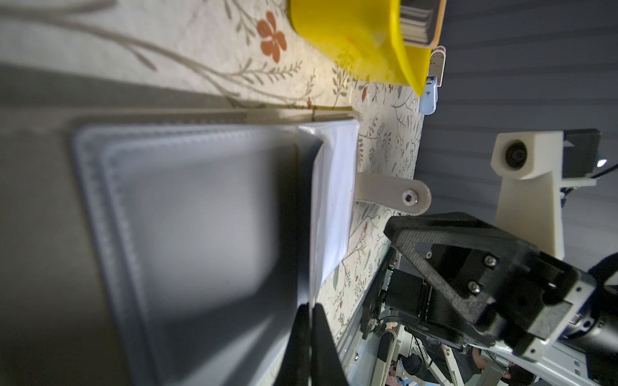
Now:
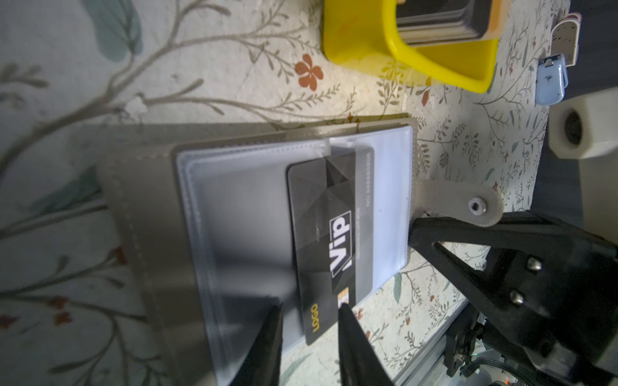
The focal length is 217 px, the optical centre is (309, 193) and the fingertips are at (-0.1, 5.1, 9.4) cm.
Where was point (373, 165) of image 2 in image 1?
[328, 158]
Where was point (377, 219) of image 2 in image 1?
[329, 212]
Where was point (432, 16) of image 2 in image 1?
[404, 9]
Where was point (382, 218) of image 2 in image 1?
[333, 211]
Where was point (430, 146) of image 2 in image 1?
[364, 141]
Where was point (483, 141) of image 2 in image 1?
[393, 139]
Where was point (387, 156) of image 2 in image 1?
[339, 149]
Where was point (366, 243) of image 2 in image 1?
[321, 238]
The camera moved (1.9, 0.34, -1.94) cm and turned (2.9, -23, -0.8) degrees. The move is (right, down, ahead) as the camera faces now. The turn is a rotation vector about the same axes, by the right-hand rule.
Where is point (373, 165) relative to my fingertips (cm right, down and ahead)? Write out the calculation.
Match in image 1: (328, 158)
Lens distortion: small
With the camera's turn undone = (328, 158) rotated by (-2.9, 23, 0.8) degrees = (424, 167)
Disparity in x = 424 - 373 = 51 px
Pixels from centre = 424 - 309 = 115 px
Depth = (focal length * move right - pixels from centre * move ahead) / disparity = (217 * 1.9 - 115 * (-1.94)) / 51 = (412.3 - (-223.1)) / 51 = 635.4 / 51 = 12.5 cm
Right of the camera = (x - centre x) * depth / focal length = (373 - 309) * 12.5 / 217 = 3.7 cm
Down from the camera = (y - centre y) * depth / focal length = (165 - 193) * 12.5 / 217 = -1.6 cm
Offset = (right, down, depth) - fingertips = (3.7, -1.6, 12.5) - (-0.1, 5.1, 9.4) = (3.8, -6.7, 3.1) cm
Would the fingertips close on that exact spot? no
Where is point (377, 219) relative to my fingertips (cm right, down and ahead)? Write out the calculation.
Match in image 1: (329, 212)
Lens distortion: small
With the camera's turn undone = (329, 212) rotated by (-2.9, 23, 0.8) degrees = (426, 227)
Disparity in x = 426 - 377 = 49 px
Pixels from centre = 426 - 309 = 117 px
Depth = (focal length * move right - pixels from centre * move ahead) / disparity = (217 * 1.9 - 117 * (-1.94)) / 49 = (412.3 - (-226.98)) / 49 = 639.28 / 49 = 13.0 cm
Right of the camera: about 4.1 cm
Down from the camera: about 1.4 cm
Offset = (right, down, depth) - fingertips = (4.1, 1.4, 13.0) - (-0.1, 5.1, 9.4) = (4.2, -3.7, 3.6) cm
Would the fingertips close on that exact spot? no
